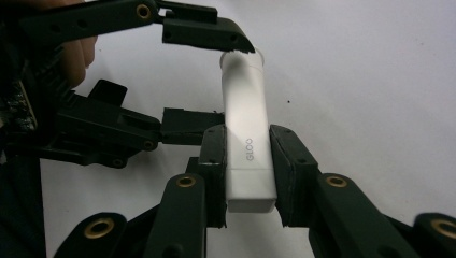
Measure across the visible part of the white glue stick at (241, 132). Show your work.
True size ≈ 1.6 cm
Edge pixels: (226, 134), (268, 129)
Size in the image = √((268 − 226)² + (134 − 129)²) = 42 px
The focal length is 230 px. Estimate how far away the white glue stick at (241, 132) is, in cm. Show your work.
Depth = focal length × true size / size in the image = 230 × 1.6 / 42 = 8.8 cm
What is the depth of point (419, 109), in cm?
17.0
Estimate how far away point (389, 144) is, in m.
0.16
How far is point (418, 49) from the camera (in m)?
0.20
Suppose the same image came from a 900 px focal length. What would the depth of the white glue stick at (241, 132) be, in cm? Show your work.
Depth = focal length × true size / size in the image = 900 × 1.6 / 42 = 34.3 cm
